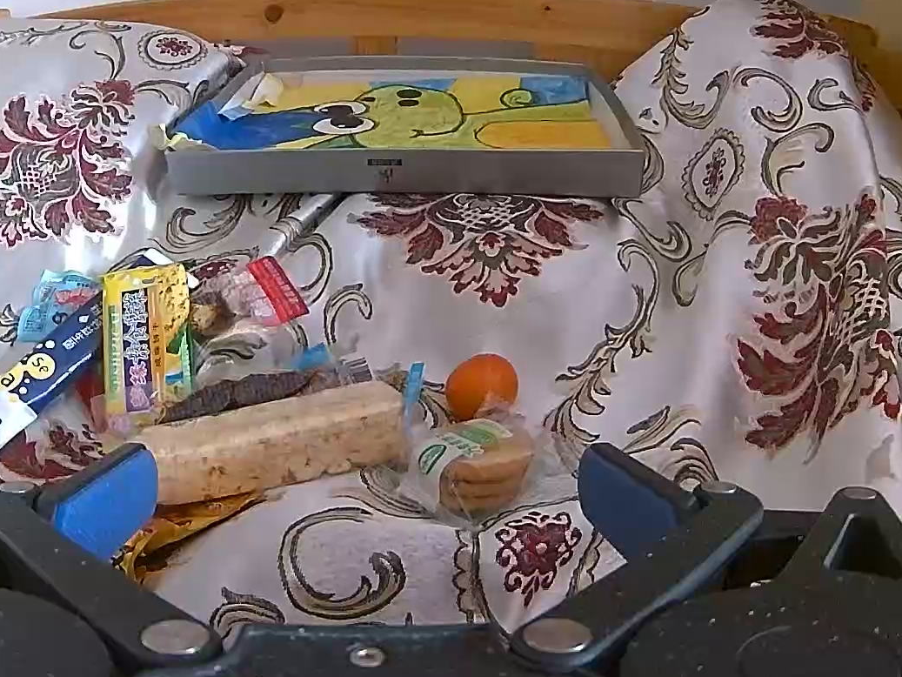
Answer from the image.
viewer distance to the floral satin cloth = 28 cm
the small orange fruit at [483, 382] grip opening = 4 cm
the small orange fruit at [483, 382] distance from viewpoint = 32 cm
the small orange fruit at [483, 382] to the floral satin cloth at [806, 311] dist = 18 cm
